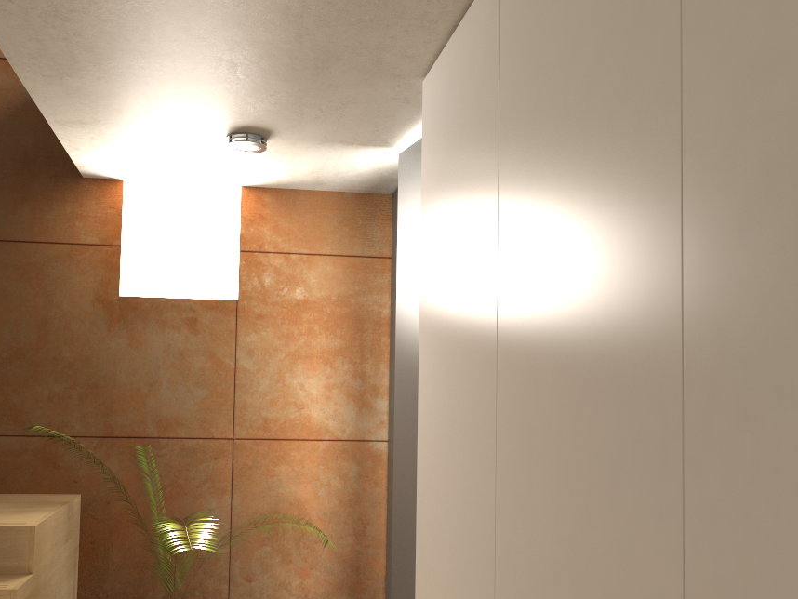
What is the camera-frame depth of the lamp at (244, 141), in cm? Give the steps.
Edge pixels: (228, 141), (266, 144)
True size across the line of sight ≈ 16.5 cm
Size in the image = √((266 − 228)² + (144 − 141)²) = 38 px
Focal length ≈ 820 px
Distance = focal length × true size ÷ size in the image = 820 × 16.5 ÷ 38 = 356.1 cm
